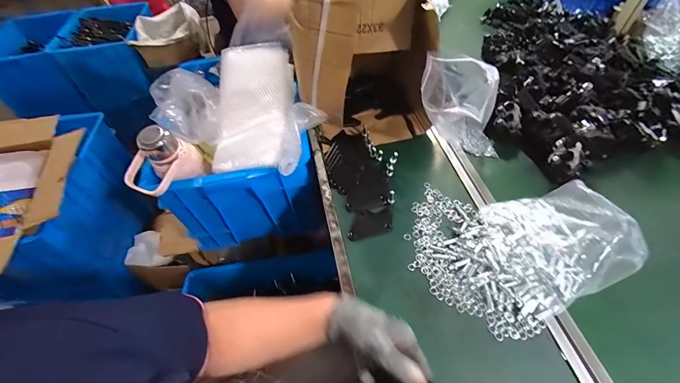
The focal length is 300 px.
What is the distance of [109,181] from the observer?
107.9cm

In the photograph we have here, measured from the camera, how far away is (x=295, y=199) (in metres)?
0.739

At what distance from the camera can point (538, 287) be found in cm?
46.8

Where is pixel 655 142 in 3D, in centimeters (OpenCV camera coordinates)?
(64.1, -9.9, 61.7)

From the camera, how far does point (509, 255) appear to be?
19.70 inches

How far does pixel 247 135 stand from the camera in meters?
0.664

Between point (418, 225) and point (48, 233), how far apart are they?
0.938 m

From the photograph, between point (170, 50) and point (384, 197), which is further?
point (170, 50)

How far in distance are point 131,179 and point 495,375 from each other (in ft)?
2.506

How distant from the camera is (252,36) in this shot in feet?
2.648

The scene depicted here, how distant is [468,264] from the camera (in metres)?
0.508

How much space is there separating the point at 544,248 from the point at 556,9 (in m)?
0.979

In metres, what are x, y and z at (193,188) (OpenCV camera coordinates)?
(-0.315, -0.006, 0.651)

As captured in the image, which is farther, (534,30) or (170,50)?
(170,50)

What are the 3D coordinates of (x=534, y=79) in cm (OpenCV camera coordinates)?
(46.9, -27.0, 73.1)

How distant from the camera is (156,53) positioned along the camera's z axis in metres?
1.500

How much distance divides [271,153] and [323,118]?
0.150m

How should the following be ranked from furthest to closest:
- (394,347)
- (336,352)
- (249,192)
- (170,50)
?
(170,50) > (249,192) > (336,352) > (394,347)

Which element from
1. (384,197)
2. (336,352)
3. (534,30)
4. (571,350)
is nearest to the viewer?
(571,350)

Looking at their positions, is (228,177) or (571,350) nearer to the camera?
(571,350)

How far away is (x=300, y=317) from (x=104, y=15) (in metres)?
2.340

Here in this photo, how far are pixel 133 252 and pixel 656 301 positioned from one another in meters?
1.351

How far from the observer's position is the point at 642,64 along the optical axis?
0.800 meters
